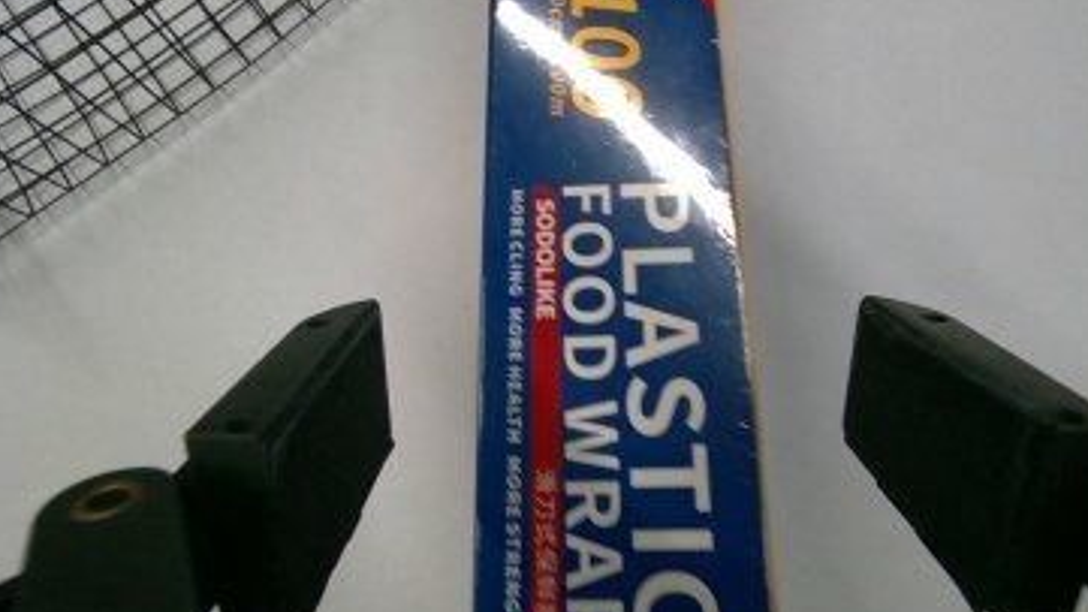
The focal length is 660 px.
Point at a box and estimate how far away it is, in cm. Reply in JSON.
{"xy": [619, 306], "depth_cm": 12.5}
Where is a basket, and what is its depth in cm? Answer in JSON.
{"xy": [106, 52], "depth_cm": 20.7}
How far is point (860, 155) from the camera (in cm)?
19.0
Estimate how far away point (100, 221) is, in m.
0.199
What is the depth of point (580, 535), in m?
0.113
